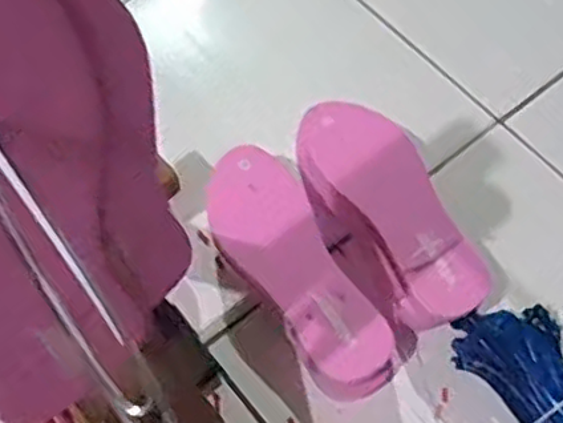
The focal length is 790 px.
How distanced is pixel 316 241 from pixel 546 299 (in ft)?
0.871

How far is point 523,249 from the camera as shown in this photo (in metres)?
0.825

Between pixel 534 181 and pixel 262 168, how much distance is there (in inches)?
11.61

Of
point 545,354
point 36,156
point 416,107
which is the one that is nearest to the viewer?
point 36,156

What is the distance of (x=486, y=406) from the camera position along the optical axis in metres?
0.698

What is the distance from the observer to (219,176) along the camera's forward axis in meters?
0.726

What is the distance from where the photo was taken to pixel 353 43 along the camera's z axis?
911 millimetres

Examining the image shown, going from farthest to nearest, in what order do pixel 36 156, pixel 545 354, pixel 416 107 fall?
pixel 416 107 → pixel 545 354 → pixel 36 156

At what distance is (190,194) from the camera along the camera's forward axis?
0.801m

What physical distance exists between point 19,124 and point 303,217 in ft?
1.674

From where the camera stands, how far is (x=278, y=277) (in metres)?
0.677

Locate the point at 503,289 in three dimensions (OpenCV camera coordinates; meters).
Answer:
(0.212, 0.074, 0.758)

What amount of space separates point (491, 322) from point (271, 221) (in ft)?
0.704

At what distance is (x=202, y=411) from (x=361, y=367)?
0.134 m

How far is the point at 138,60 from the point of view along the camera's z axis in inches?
9.86

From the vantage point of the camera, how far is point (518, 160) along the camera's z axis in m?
0.828

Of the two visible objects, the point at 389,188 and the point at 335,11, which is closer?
the point at 389,188

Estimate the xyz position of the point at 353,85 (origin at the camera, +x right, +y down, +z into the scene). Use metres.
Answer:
(0.083, -0.144, 0.912)

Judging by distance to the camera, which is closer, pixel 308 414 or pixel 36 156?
pixel 36 156

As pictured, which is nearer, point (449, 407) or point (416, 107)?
point (449, 407)

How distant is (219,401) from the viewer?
709 millimetres

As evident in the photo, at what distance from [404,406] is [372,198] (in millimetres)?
186

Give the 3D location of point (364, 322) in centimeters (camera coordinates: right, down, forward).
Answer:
(7.1, 9.4, 67.4)
